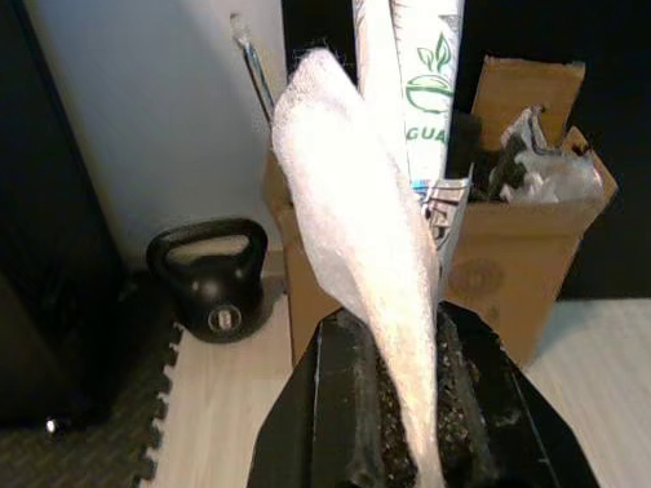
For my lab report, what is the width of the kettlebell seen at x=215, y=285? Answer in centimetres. ~17.3 centimeters
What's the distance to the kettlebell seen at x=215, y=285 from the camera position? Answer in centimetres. ~90.8 centimeters
